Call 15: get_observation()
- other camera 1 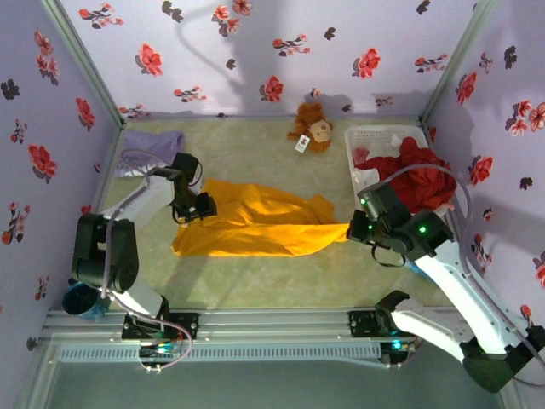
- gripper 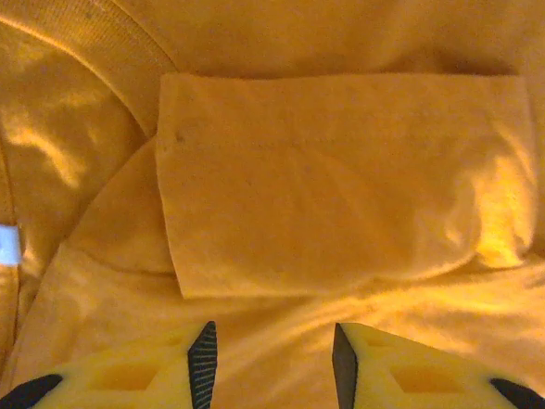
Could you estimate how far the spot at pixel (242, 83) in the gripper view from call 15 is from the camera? 117 millimeters
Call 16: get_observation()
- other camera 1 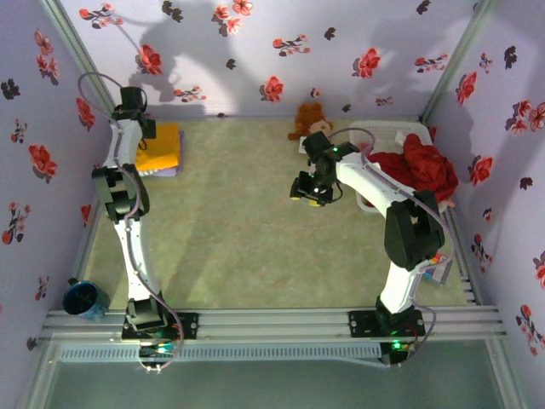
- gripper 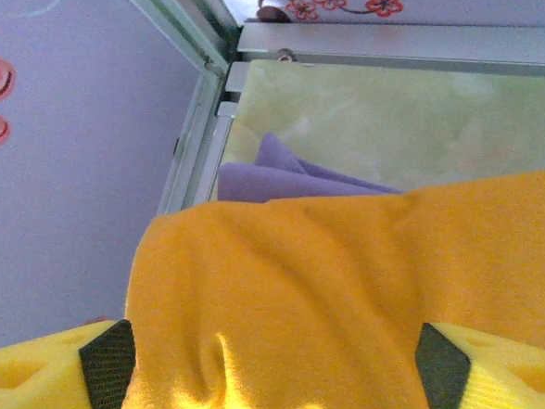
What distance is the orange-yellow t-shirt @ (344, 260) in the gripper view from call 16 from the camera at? 132 millimeters
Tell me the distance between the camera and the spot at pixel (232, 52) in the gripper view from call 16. 251 millimeters
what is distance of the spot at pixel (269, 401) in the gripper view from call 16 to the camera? 119 millimeters
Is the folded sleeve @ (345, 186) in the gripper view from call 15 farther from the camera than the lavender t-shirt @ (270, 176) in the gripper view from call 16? no
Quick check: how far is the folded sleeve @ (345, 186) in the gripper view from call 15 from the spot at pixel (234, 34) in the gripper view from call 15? 62 millimeters
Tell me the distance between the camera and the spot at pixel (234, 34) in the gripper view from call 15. 113 millimeters
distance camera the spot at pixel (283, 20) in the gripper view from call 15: 114 millimeters
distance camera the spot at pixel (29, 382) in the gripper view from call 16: 65 millimeters
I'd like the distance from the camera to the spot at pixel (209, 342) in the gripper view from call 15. 92 millimeters
